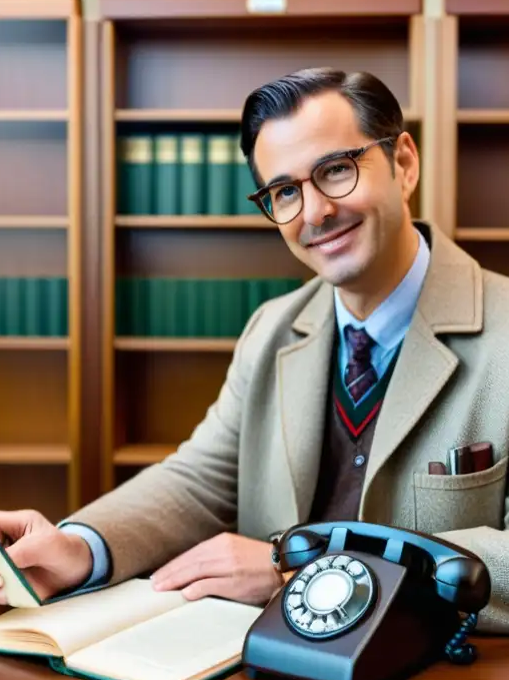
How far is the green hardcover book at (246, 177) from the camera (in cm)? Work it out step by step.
Edge pixels: (238, 138), (247, 214)
Real size: about 26.2 cm
Size in pixels = sqrt((247 - 238)^2 + (214 - 138)^2) = 77 px
Focal length: about 940 px
Depth = focal length * real size / size in pixels = 940 * 26.2 / 77 = 319.8 cm
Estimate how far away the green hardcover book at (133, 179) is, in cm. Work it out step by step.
Edge pixels: (136, 134), (134, 214)
Real size: about 27.3 cm
Size in pixels = sqrt((136 - 134)^2 + (214 - 134)^2) = 80 px
Depth = focal length * real size / size in pixels = 940 * 27.3 / 80 = 320.8 cm
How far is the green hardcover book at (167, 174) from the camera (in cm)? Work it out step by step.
Edge pixels: (166, 134), (166, 214)
Real size: about 27.4 cm
Size in pixels = 214 - 134 = 80 px
Depth = focal length * real size / size in pixels = 940 * 27.4 / 80 = 321.9 cm
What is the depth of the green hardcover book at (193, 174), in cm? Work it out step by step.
Edge pixels: (192, 134), (192, 214)
Real size: about 27.6 cm
Size in pixels = 214 - 134 = 80 px
Depth = focal length * real size / size in pixels = 940 * 27.6 / 80 = 324.3 cm
